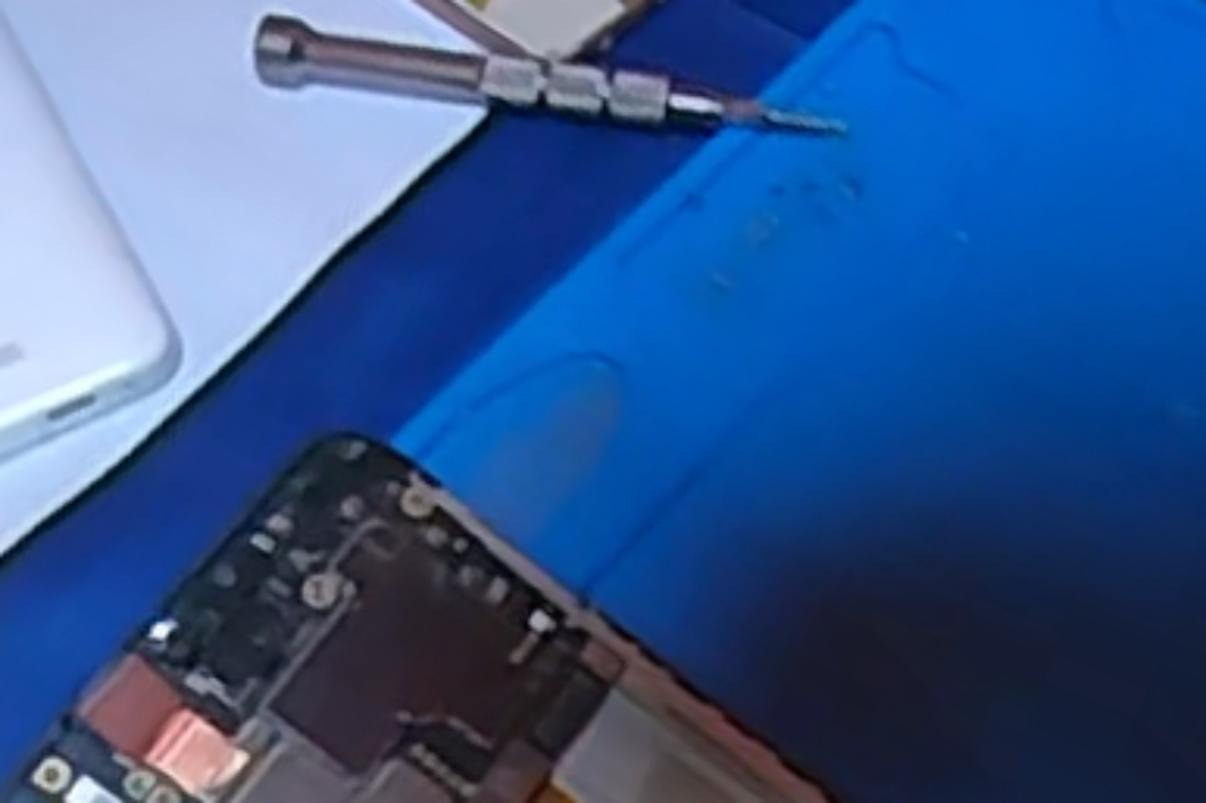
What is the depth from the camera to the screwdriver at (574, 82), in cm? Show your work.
Edges: (254, 39), (845, 133)
Real size parallel to the image plane ≈ 10.6 cm
Apparent size = √((845 − 254)² + (133 − 39)²) = 598 px
Focal length ≈ 1950 px
Depth = focal length × real size / apparent size = 1950 × 10.6 / 598 = 34.6 cm
